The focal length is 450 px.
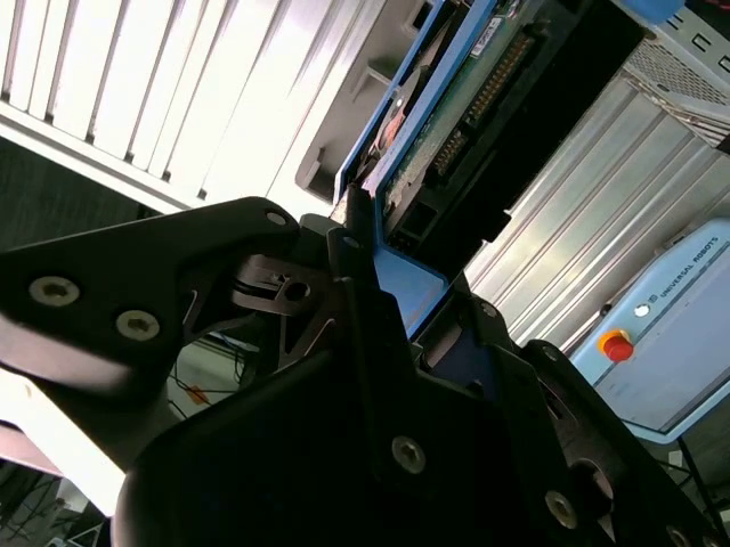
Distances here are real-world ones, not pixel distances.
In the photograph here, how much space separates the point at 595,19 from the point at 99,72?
0.451 metres

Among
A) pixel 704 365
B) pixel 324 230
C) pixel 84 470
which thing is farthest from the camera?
pixel 704 365

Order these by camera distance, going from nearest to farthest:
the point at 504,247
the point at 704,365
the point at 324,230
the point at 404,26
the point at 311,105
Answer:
the point at 324,230
the point at 404,26
the point at 311,105
the point at 504,247
the point at 704,365

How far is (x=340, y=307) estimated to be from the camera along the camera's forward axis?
0.306ft

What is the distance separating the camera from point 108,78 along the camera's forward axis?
0.419m

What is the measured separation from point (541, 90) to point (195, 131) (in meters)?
0.404

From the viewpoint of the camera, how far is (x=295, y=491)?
2.39 inches

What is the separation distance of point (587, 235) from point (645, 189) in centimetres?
7.1

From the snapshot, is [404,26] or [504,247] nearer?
[404,26]

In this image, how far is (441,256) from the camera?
13.4 centimetres

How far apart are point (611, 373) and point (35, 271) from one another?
2.011 feet

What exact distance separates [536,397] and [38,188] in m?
1.642

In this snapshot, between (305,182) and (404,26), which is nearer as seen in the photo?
(404,26)

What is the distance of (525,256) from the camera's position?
0.512m

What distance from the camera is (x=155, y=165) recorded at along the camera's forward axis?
1.516 ft

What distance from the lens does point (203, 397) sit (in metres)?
1.541

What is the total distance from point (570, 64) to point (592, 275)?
1.545 ft

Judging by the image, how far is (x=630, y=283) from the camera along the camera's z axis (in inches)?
20.58

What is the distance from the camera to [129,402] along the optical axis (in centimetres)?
6.9

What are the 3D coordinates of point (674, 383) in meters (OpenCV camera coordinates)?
(0.398, 0.145, 0.572)

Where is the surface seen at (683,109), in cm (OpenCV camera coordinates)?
(26.9, -13.5, 37.5)

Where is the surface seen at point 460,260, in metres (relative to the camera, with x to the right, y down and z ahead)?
(0.029, -0.003, 0.135)

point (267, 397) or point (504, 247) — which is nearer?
point (267, 397)
